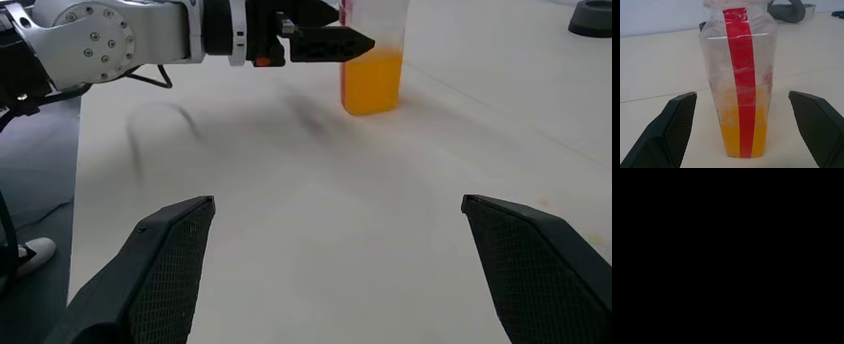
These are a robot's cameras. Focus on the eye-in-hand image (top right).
Distance from camera: which is greater, the plain red vertical strip at (742,80) or the drink at (741,134)? Answer in JSON.
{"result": "drink"}
Find the depth of point (731,146). Answer in cm. Answer in JSON.
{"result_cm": 14}
Could you estimate how far point (729,113) is from the camera, in cm? Answer in JSON.
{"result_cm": 11}
Estimate the camera's range to point (746,62). Answer in cm. Answer in JSON.
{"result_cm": 9}
Please compute the straight-line distance between point (754,49) and point (746,96). Answer in cm. Answer in JSON.
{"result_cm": 3}
If you measured straight from point (731,146) to the plain red vertical strip at (742,80) with a ruler, what would you get, in cm? Answer in JSON.
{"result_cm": 8}
Between point (754,49) and point (799,16), how much farther out is the latter, in cm? Answer in JSON.
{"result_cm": 38}
